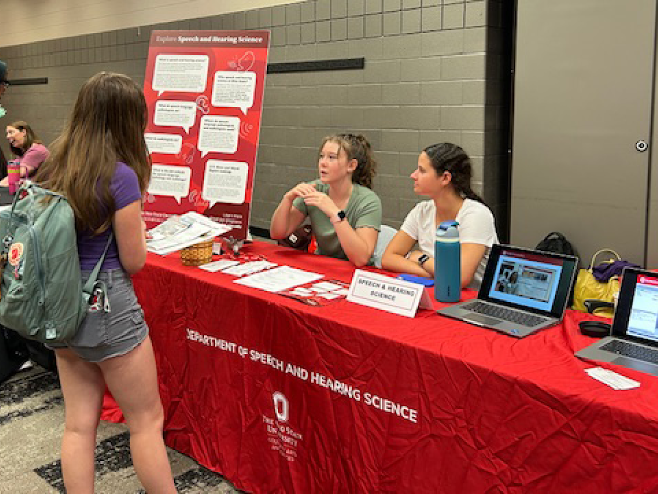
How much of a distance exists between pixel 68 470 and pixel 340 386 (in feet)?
2.61

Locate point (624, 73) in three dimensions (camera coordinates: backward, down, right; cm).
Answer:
(-339, -83, 141)

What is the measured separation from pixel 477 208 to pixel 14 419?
7.09 feet

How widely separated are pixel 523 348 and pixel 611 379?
25 cm

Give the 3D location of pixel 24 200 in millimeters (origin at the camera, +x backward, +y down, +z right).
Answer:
(-1796, -120, -791)

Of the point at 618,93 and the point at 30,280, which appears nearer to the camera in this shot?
the point at 30,280

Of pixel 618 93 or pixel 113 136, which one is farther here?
pixel 618 93

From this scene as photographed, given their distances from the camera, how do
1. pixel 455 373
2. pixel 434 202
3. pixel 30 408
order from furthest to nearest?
pixel 30 408 → pixel 434 202 → pixel 455 373

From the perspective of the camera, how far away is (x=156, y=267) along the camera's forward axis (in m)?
2.69

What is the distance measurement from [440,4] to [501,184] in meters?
1.11

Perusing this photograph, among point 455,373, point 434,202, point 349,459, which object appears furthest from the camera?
point 434,202

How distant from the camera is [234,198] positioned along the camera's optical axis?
9.95 feet

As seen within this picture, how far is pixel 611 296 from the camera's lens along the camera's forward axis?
9.41 feet

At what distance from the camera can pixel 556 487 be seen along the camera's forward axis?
1.54 metres

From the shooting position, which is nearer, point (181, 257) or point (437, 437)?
point (437, 437)

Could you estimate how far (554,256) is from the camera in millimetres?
1980

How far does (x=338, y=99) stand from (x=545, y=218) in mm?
1745

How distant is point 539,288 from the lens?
2.01 metres

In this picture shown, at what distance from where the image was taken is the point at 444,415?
5.71 feet

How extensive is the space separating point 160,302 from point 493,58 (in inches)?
96.0

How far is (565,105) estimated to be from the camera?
3616 mm

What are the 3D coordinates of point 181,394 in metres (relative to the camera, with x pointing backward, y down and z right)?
(-2.64, 0.56, -0.56)

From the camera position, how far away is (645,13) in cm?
326
